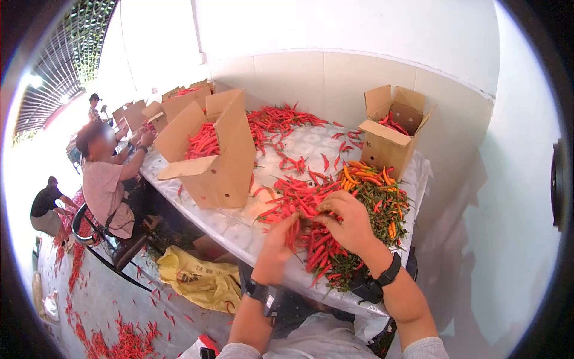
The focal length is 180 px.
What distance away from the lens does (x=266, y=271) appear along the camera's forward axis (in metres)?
0.342

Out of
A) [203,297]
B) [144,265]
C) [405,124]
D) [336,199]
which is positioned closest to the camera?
[336,199]

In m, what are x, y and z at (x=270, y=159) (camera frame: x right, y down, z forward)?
(-0.059, -0.094, 0.669)

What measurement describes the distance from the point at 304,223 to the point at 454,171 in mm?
909

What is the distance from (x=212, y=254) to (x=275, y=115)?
0.849 m

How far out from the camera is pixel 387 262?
276 mm

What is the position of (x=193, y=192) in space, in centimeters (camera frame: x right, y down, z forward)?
(-25.7, 2.1, 46.6)

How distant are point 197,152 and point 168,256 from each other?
2.500 feet

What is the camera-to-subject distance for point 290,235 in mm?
365

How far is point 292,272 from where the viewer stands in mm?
361

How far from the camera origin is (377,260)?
0.283 metres

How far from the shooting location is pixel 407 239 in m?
0.376

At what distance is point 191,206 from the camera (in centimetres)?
53.5

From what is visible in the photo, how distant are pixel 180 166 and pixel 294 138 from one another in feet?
1.669

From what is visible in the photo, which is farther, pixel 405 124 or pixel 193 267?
pixel 193 267

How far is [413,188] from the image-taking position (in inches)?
19.67

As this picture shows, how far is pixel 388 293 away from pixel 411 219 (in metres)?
0.255

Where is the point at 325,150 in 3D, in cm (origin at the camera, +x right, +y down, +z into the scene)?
(14.8, -13.4, 68.2)

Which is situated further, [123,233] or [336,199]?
[123,233]

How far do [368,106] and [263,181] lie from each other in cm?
40.1

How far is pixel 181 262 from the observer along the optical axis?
32.32 inches

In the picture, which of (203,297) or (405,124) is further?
(203,297)

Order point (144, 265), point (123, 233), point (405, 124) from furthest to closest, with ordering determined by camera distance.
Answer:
1. point (144, 265)
2. point (123, 233)
3. point (405, 124)
